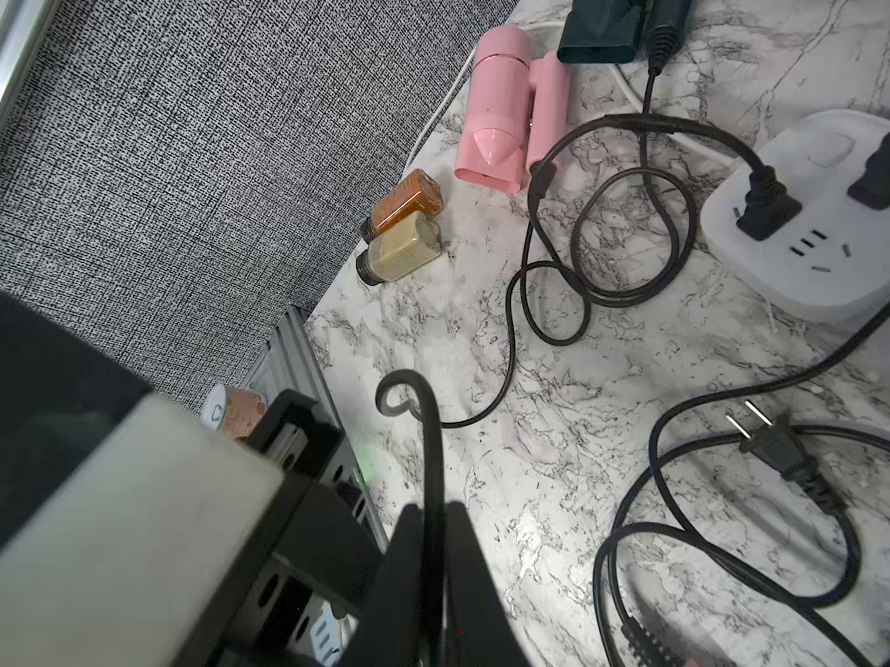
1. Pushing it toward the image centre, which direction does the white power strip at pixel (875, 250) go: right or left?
left
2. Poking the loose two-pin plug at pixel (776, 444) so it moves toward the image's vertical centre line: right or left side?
right
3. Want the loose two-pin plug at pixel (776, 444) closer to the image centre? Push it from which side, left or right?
right
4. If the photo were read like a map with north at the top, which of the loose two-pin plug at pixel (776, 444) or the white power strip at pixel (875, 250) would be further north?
the white power strip
